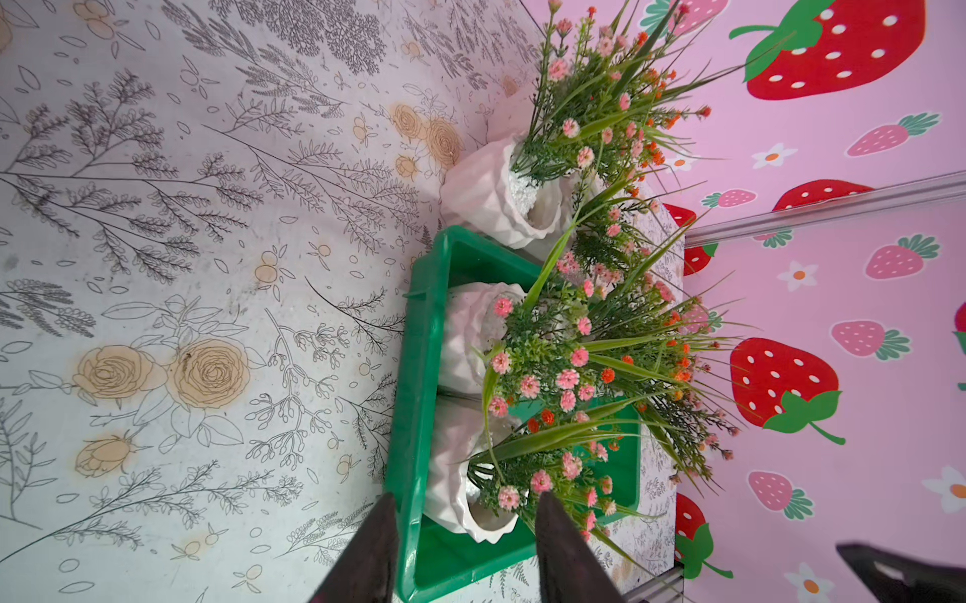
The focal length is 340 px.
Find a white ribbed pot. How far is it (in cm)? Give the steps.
Position in the image: (478, 206)
Endpoints: (463, 158), (536, 239)
Size in pixels = sqrt((536 - 463)^2 + (239 - 158)^2) = 109 px
Actual size: about 9.3 cm
Distance = focal length * actual size / size in pixels = 340 * 9.3 / 109 = 29.0 cm
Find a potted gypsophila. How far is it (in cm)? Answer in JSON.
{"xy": [601, 120], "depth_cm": 21.4}
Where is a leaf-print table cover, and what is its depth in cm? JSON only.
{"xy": [233, 145], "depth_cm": 21.4}
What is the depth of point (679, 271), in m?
0.778
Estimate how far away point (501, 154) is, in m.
0.273
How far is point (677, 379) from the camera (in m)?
0.262
